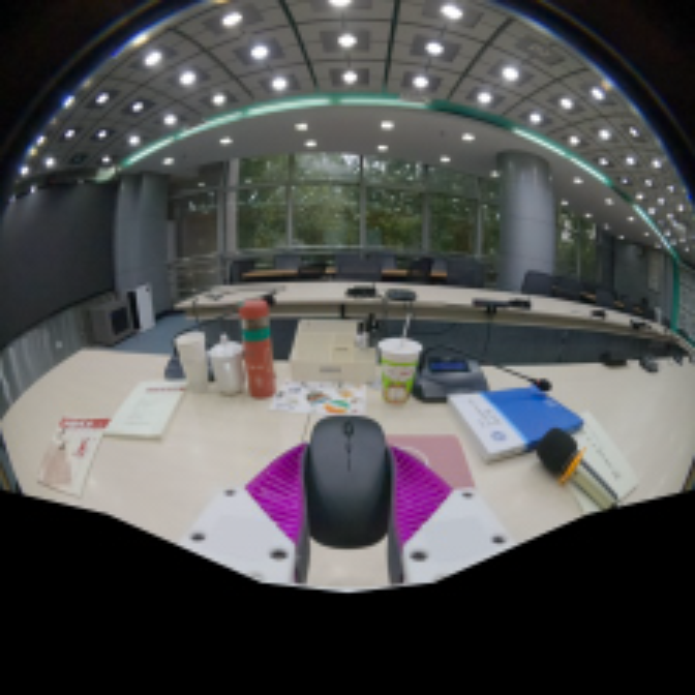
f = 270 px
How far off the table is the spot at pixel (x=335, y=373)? About 1.0 inches
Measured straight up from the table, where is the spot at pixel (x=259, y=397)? About 0.0 inches
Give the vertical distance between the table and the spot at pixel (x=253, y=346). About 5.1 inches
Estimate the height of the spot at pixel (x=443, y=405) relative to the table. About 0.0 inches
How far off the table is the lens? About 13.1 inches
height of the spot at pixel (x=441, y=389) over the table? About 0.8 inches
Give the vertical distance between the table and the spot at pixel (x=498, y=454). About 0.7 inches
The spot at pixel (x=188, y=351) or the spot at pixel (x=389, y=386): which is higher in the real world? The spot at pixel (x=188, y=351)
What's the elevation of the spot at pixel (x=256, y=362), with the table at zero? About 3.6 inches
